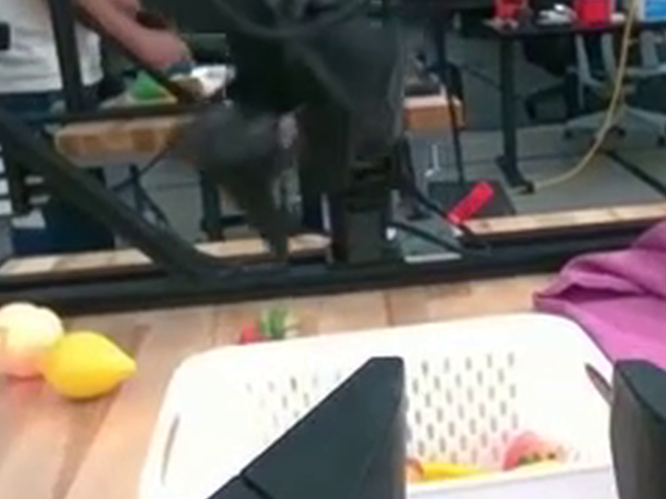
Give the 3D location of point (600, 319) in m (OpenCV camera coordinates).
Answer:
(0.196, 0.051, 0.647)

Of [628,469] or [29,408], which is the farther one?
[29,408]

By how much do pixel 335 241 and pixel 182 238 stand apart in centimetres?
13.2

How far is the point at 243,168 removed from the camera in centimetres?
51.2

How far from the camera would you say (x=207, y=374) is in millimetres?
443

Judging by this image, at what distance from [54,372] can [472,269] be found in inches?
13.55

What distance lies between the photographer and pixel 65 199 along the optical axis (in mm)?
762

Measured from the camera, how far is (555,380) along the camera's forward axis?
44.5 cm

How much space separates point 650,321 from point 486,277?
0.178 meters

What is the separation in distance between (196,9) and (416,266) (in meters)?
0.362

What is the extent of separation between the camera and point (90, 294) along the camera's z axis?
0.791 meters

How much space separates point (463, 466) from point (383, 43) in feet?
0.790

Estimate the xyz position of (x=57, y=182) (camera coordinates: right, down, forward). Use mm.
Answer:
(-217, -54, 756)

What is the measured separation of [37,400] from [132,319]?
0.144 m

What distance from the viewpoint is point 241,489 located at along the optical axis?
7.4 cm

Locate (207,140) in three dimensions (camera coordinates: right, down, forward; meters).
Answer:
(-0.067, -0.060, 0.509)

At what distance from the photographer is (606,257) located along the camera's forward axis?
71.4 cm

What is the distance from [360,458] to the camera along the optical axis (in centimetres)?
7.9

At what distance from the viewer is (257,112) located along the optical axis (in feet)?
1.665
